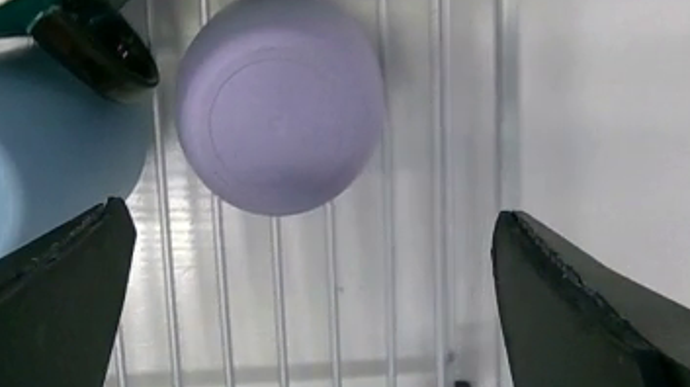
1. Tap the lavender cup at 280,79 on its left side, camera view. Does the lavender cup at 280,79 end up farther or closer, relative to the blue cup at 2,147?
farther
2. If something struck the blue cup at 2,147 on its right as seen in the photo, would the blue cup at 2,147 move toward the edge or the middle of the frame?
the edge
